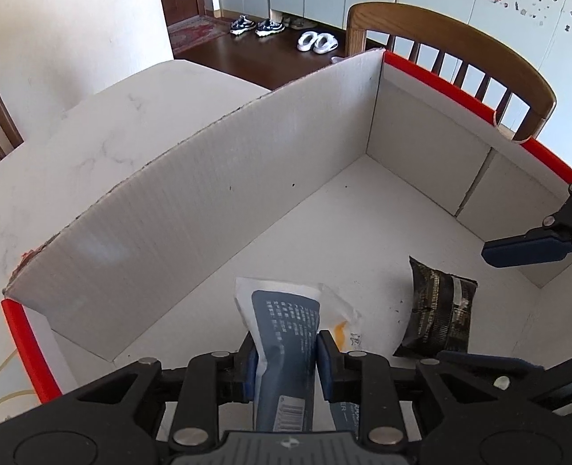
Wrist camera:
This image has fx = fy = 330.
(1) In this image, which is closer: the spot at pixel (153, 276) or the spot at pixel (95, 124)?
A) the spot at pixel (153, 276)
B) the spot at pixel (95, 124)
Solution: A)
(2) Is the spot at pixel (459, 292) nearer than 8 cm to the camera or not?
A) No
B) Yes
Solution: A)
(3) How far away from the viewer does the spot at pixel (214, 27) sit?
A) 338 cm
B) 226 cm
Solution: B)
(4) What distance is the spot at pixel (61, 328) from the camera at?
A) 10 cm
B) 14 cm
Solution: B)
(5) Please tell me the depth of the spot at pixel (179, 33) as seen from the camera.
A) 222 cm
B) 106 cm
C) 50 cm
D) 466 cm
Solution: A)
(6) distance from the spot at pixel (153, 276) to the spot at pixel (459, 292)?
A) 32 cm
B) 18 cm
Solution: B)
